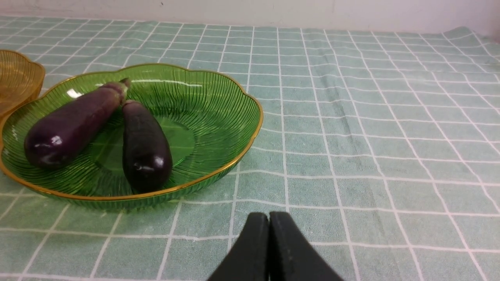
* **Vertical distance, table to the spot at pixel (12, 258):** 0.0 centimeters
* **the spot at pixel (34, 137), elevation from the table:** 3.9 centimeters
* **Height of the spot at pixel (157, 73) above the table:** 3.1 centimeters
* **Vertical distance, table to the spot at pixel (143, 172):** 2.9 centimeters
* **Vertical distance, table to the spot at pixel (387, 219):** 0.0 centimeters
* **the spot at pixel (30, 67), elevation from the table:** 3.3 centimeters
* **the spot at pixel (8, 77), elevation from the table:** 1.7 centimeters
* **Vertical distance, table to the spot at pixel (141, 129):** 3.9 centimeters
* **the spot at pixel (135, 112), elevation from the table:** 3.3 centimeters
